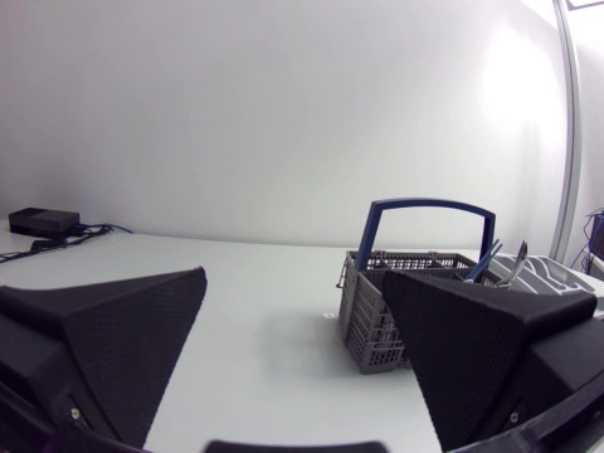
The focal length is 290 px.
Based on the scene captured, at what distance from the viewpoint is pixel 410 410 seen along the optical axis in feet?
0.84

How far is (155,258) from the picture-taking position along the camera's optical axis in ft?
1.94

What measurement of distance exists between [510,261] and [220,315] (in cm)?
73.6

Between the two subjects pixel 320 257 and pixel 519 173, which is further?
pixel 519 173

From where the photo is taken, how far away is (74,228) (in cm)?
62.9

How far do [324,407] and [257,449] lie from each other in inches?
3.58

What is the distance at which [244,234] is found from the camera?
80.4cm

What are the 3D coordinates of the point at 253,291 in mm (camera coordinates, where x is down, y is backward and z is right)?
(122, -519, -90)

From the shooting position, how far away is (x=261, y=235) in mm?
812

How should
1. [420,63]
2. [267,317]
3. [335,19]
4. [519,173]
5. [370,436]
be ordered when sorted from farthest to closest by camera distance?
[519,173] → [420,63] → [335,19] → [267,317] → [370,436]

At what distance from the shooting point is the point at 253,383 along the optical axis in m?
0.29

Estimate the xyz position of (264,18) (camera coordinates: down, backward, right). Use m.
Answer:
(-0.586, -0.645, -0.103)

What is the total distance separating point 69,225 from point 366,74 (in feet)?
3.18

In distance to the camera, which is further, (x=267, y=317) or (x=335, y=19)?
(x=335, y=19)

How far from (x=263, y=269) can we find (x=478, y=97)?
0.92 m

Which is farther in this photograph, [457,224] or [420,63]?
[457,224]

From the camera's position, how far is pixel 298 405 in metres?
0.27

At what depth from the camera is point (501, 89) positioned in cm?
80.5

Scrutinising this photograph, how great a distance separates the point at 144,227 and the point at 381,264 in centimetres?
67.5

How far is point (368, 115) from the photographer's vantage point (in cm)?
76.6

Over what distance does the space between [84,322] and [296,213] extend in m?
0.77

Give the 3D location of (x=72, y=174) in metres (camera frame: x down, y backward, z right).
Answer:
(-0.149, -0.673, -0.723)

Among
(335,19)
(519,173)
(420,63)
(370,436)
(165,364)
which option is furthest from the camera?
(519,173)
